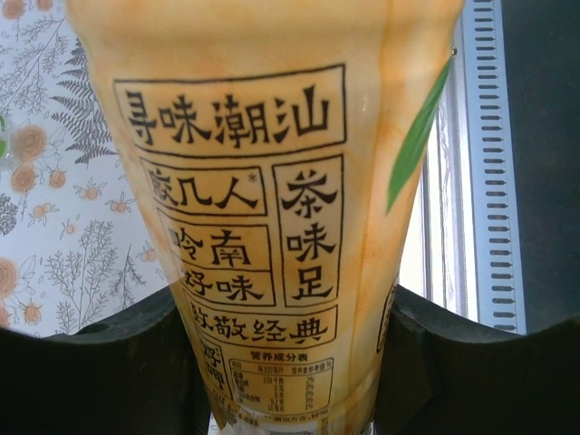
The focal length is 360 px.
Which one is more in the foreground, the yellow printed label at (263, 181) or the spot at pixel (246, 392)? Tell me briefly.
I'd say the yellow printed label at (263, 181).
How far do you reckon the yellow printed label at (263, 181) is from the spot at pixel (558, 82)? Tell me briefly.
approx 42.5 cm
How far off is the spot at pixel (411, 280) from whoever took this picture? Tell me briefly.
It's roughly 32.9 cm from the lens.
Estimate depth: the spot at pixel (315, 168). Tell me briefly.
About 5.3 cm from the camera.
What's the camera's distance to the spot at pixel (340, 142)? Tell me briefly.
Around 5.2 cm.
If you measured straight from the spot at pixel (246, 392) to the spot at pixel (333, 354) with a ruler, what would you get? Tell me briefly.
Around 2.2 cm, point to point.
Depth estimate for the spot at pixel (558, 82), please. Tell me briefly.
Around 35.0 cm.
